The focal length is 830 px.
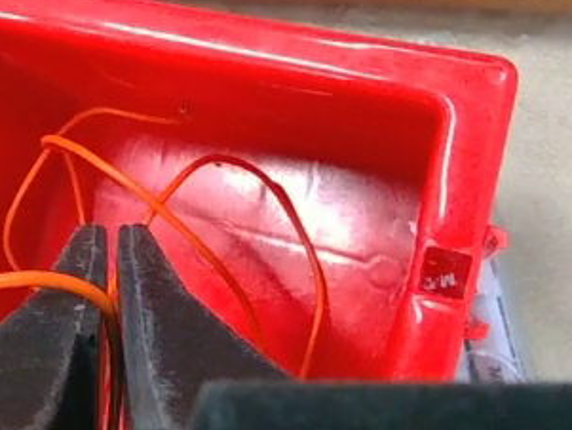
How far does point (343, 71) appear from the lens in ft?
0.456

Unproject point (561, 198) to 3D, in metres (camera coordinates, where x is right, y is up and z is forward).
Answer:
(0.068, 0.005, 0.226)

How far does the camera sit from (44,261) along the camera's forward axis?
222mm

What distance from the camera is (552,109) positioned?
0.748 feet

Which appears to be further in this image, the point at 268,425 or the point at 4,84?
the point at 4,84

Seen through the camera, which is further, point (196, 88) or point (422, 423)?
point (196, 88)

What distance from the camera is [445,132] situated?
136mm

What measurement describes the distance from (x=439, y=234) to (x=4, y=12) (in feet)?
0.292

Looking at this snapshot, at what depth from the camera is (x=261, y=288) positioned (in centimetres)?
21.9

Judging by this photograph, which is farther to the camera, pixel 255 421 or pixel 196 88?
pixel 196 88

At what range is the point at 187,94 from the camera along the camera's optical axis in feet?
0.557

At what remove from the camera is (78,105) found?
208 mm

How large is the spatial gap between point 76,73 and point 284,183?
0.067m

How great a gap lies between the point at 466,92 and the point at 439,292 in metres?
0.031

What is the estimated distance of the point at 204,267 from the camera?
220mm

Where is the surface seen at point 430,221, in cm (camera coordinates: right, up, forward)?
(2.1, -0.1, 13.5)

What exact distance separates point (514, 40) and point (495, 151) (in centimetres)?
10.6

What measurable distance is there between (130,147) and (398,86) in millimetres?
105

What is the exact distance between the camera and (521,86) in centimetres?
22.9

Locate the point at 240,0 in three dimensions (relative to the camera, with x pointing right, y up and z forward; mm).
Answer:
(-13, 58, 224)

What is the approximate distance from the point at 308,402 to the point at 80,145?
0.195 metres
